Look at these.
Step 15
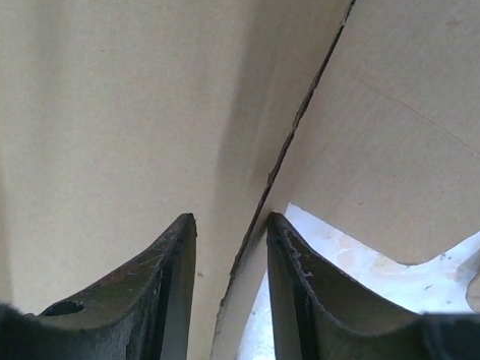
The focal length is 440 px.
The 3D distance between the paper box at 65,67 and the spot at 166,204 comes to 67 mm.
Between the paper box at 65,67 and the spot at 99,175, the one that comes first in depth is the paper box at 65,67.
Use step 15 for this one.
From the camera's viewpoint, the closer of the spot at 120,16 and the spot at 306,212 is the spot at 120,16.
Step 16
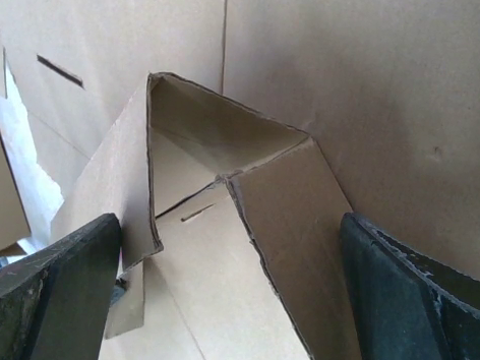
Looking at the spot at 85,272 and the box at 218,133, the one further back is the box at 218,133.
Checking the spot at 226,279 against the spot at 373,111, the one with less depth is the spot at 373,111.
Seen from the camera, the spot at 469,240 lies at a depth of 135 mm.
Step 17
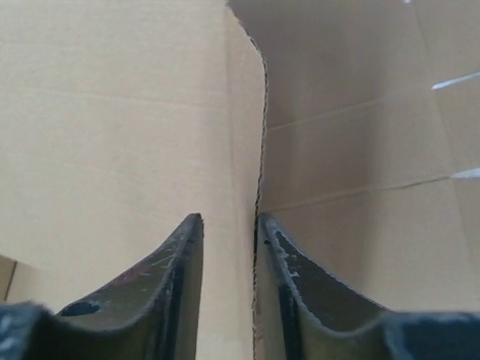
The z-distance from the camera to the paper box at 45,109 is 222 mm.
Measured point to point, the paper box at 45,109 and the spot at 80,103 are 26 mm apart.
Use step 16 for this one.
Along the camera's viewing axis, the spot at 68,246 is 110 mm out.
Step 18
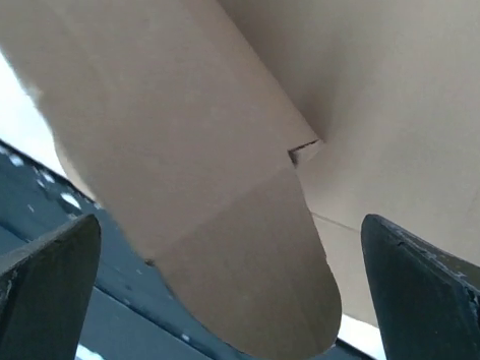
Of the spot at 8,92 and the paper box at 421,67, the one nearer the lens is the paper box at 421,67.
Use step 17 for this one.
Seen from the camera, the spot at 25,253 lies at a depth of 302 mm.
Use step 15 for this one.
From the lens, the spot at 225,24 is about 145 mm away.
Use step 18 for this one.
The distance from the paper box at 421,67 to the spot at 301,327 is 223 mm.
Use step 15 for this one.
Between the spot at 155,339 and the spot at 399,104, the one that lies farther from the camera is the spot at 399,104.
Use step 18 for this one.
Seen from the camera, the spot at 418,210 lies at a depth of 301 mm.
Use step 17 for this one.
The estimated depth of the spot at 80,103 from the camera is 209 mm.
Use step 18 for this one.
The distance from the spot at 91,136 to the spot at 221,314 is 61 mm.
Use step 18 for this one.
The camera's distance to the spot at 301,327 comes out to 130 mm.
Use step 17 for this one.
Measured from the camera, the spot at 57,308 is 392 mm away.
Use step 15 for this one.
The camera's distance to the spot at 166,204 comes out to 188 mm.
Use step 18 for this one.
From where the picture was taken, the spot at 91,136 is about 122 mm away.
